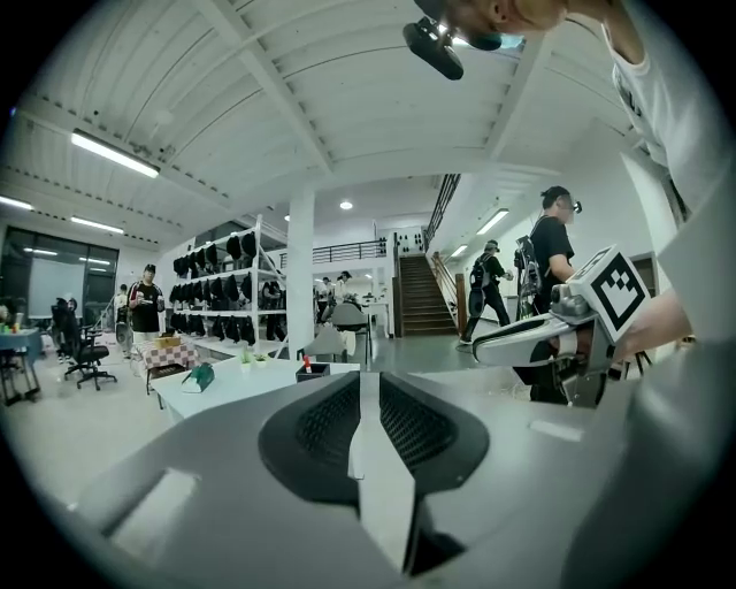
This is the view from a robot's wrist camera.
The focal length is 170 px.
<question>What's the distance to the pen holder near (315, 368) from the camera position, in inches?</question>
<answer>21.1in</answer>
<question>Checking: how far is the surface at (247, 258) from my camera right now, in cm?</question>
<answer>162.6cm</answer>
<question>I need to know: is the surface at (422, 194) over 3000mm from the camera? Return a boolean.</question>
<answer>True</answer>
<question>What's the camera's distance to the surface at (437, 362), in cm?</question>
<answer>201.0cm</answer>
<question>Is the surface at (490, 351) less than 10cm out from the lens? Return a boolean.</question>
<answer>False</answer>
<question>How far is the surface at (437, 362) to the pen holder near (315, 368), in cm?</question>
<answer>192.2cm</answer>
